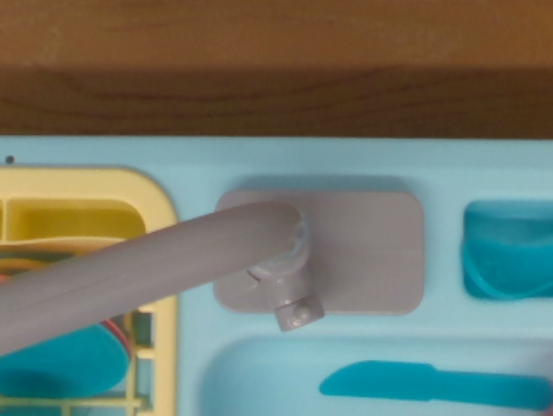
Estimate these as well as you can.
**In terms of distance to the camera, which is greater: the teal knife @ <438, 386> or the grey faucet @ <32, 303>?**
the teal knife

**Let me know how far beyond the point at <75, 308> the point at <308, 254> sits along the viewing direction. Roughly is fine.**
13 cm

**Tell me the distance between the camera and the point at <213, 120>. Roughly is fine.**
54 cm

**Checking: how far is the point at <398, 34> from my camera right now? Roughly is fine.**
54 cm

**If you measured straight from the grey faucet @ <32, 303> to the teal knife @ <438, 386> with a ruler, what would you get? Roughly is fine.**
28 cm

